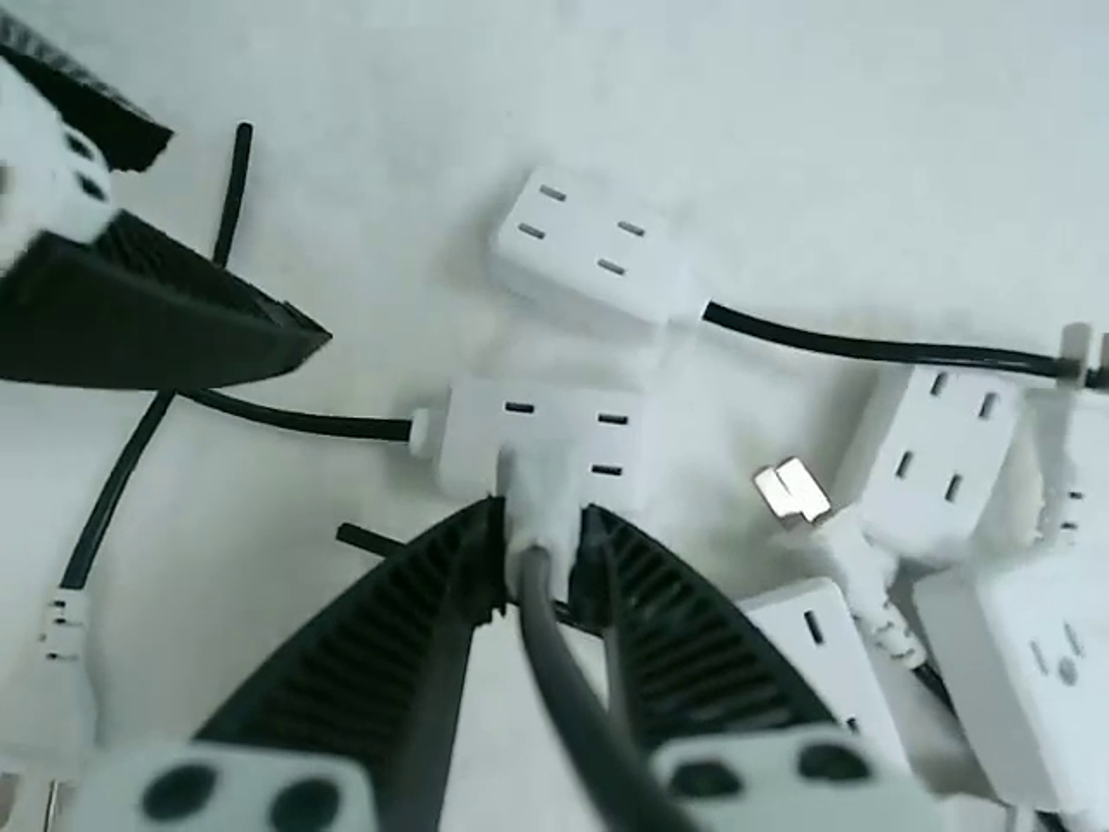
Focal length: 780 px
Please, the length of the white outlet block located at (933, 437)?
5cm
